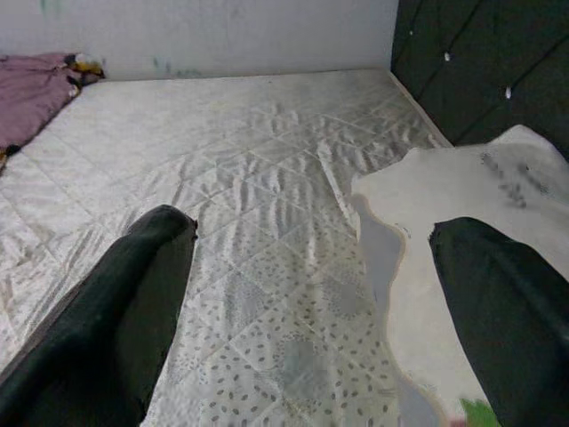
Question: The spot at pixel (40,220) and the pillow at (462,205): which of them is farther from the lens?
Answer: spot at pixel (40,220)

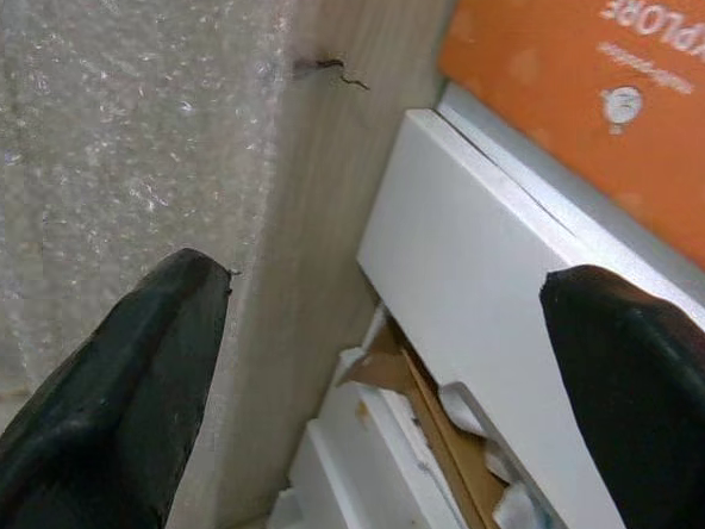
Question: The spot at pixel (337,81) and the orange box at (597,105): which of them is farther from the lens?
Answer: spot at pixel (337,81)

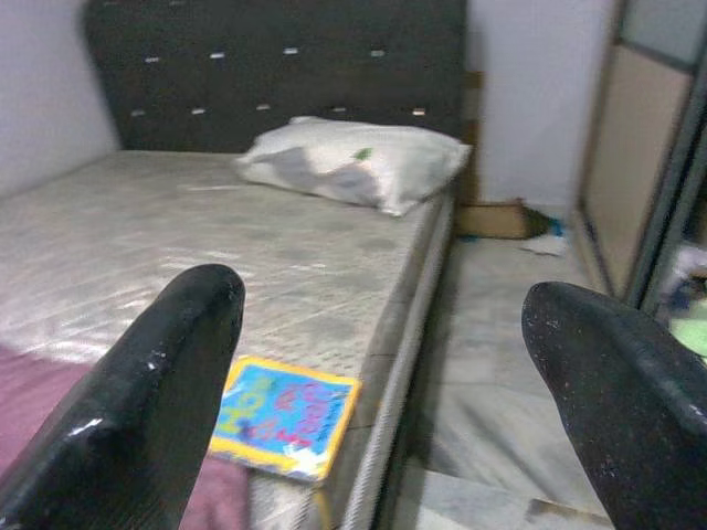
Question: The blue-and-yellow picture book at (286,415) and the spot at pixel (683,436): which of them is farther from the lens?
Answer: blue-and-yellow picture book at (286,415)

